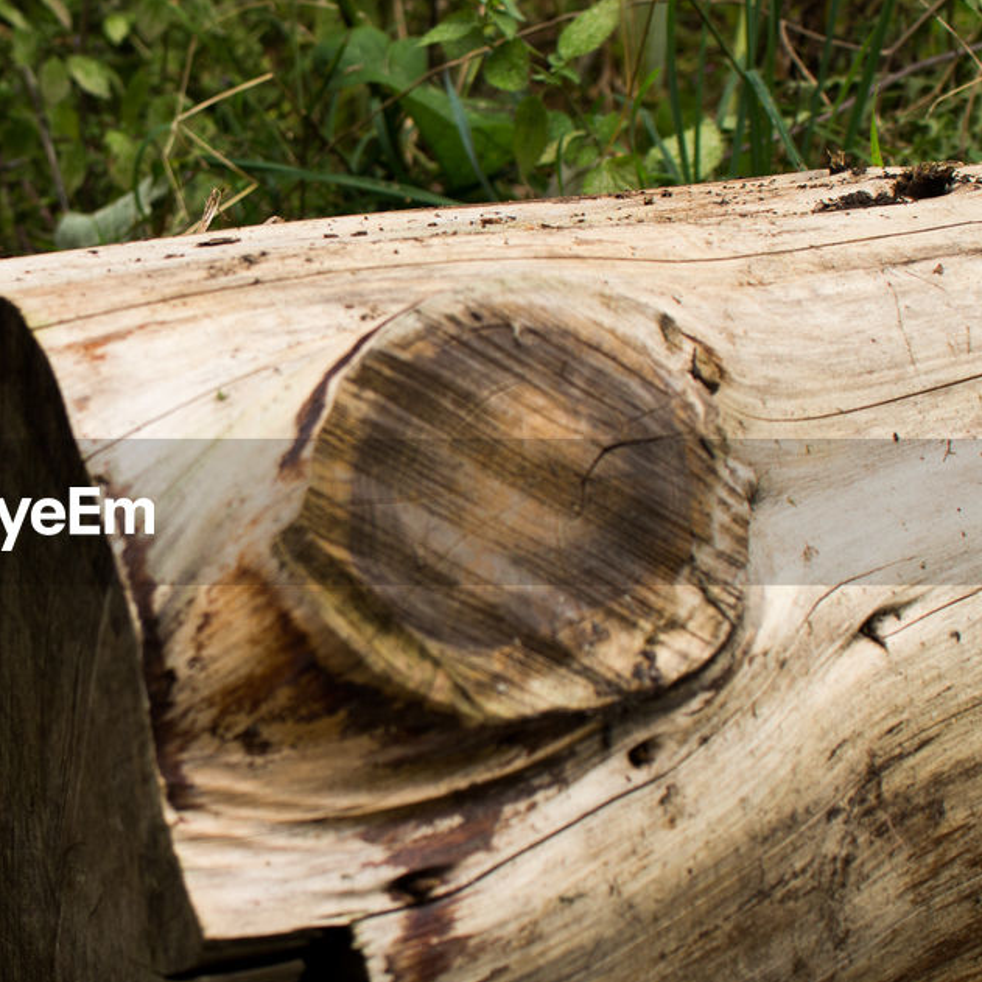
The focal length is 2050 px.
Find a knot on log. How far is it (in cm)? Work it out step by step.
Position in the image: (517, 514)
Edges: (279, 537), (749, 498)
Size in pixels = sqrt((749 - 279)**2 + (537 - 498)**2) = 472 px
Physical size ~ 13.0 cm
Depth = focal length * physical size / size in pixels = 2050 * 13.0 / 472 = 56.5 cm
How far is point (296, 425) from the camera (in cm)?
54.6
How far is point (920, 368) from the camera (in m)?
0.656
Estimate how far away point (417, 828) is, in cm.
54.3
